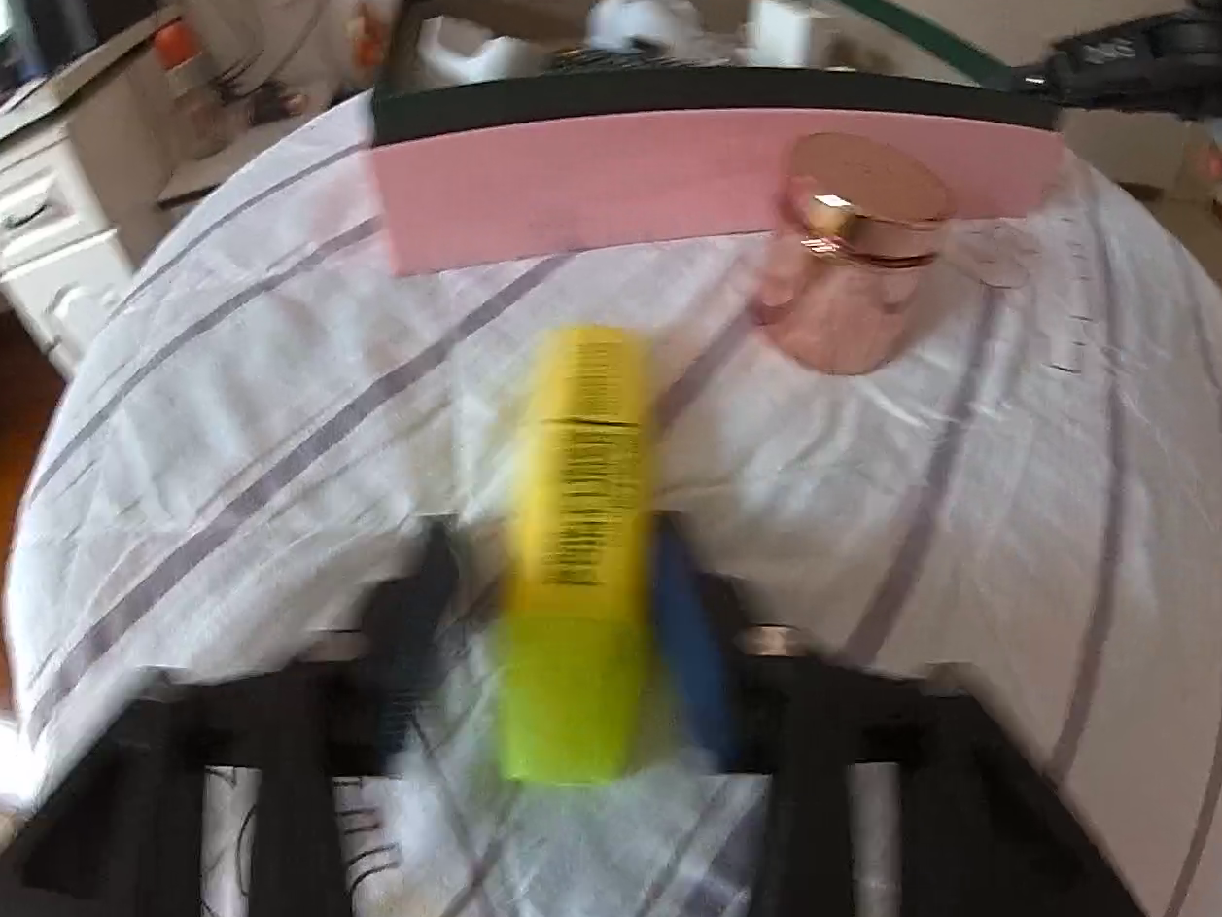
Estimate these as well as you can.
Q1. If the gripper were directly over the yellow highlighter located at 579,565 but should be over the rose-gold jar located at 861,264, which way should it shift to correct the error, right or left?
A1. right

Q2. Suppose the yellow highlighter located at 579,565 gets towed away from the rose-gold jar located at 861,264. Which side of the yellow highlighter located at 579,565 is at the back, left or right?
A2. right

